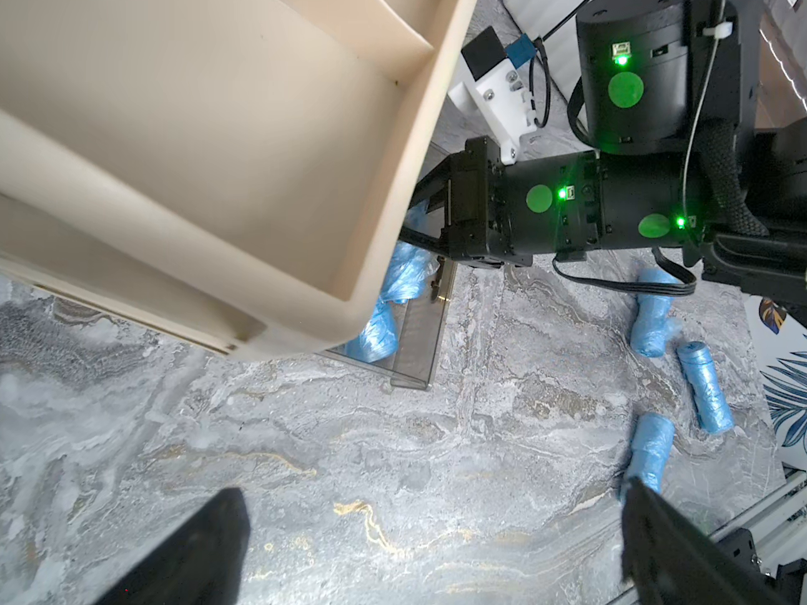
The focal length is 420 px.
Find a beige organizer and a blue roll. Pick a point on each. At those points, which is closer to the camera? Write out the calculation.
Beige organizer: at (283, 28), depth: about 16.0 cm
Blue roll: at (716, 421), depth: about 56.0 cm
Comparison: 16.0 < 56.0
Closer to the camera: beige organizer
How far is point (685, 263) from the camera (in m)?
0.23
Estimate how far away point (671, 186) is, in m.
0.22
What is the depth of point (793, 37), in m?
0.41
